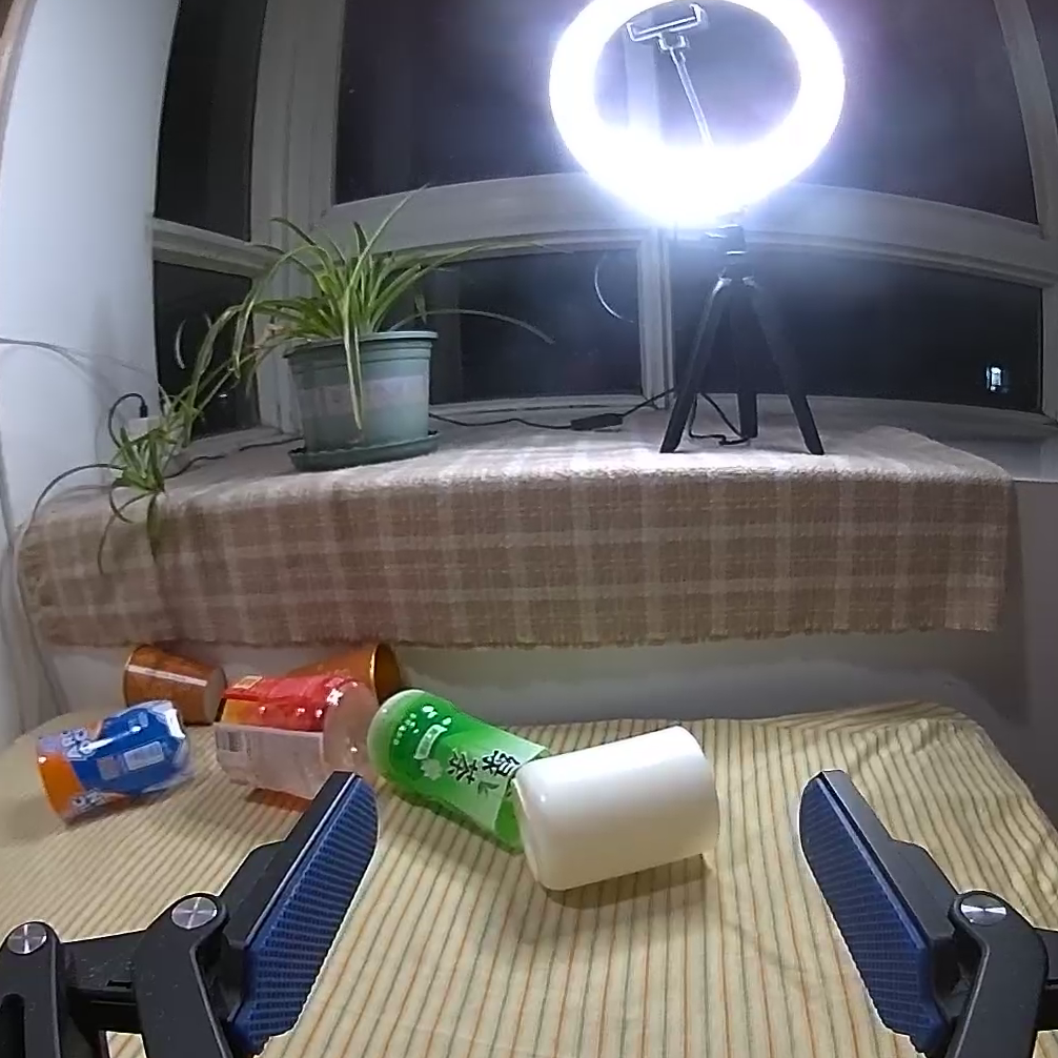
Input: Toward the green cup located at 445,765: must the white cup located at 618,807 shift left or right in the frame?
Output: left
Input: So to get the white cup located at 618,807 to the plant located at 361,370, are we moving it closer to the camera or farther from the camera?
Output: farther
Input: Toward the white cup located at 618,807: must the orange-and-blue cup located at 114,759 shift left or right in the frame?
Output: right
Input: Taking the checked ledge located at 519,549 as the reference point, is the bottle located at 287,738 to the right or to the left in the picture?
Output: left
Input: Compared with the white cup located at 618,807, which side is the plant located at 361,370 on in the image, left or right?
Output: left
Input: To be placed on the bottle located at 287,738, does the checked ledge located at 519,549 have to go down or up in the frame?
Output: down
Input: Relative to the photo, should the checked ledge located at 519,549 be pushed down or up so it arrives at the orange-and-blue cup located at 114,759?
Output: down
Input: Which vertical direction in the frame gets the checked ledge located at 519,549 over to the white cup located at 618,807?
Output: down
